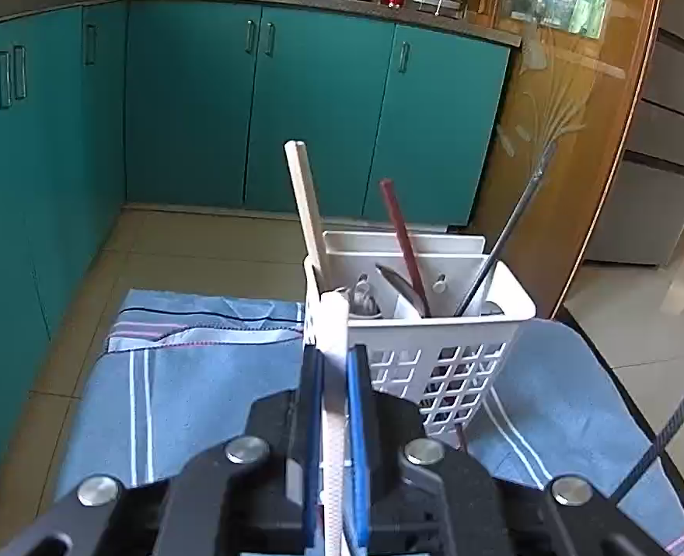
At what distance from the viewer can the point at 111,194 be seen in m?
1.34

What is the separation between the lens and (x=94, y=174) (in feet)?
3.83

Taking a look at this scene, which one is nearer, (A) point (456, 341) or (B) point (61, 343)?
(A) point (456, 341)

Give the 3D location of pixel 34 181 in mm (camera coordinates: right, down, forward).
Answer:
(-613, -180, 798)

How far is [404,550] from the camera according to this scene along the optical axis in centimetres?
7.0

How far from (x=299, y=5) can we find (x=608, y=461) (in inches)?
54.58

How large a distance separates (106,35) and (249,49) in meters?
0.45

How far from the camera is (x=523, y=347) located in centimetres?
49.3

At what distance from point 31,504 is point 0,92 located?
725 mm

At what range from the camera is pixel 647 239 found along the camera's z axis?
1.78 m

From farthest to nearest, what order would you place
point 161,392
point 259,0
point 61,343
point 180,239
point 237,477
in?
1. point 180,239
2. point 259,0
3. point 61,343
4. point 161,392
5. point 237,477

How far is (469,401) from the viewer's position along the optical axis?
13.61 inches

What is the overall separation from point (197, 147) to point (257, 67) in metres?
0.33

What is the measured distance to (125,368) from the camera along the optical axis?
15.51 inches

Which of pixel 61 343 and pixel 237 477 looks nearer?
pixel 237 477

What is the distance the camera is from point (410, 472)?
3.07 inches

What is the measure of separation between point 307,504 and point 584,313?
1.69m

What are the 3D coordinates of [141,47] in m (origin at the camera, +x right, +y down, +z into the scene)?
(-0.621, -0.699, 1.257)

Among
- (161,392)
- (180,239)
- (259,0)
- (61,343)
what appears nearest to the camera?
(161,392)

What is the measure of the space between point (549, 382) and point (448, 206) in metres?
1.36

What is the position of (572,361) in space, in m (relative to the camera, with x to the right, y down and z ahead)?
(0.259, 0.098, 0.491)

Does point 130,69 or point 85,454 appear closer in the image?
point 85,454

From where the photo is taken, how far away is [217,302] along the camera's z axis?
48.9 cm
